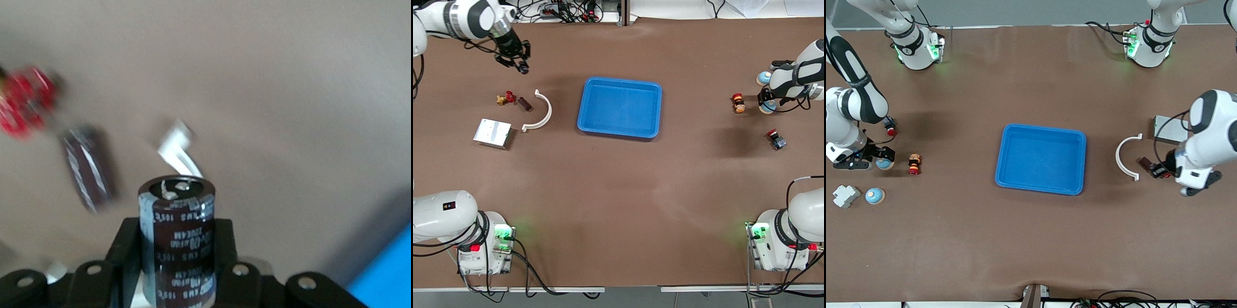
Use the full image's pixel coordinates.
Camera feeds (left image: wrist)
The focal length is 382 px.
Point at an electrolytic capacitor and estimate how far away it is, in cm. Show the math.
Pixel: (176, 241)
Endpoints: (142, 244), (213, 243)
Span in the image = √((213 − 142)² + (244 − 243)²) = 71 px
True span ≈ 2.7 cm
Distance = focal length × true span / span in the image = 382 × 2.7 / 71 = 14.5 cm
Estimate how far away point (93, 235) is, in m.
0.34
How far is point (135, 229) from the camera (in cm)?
15.0
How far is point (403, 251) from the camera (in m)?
0.32
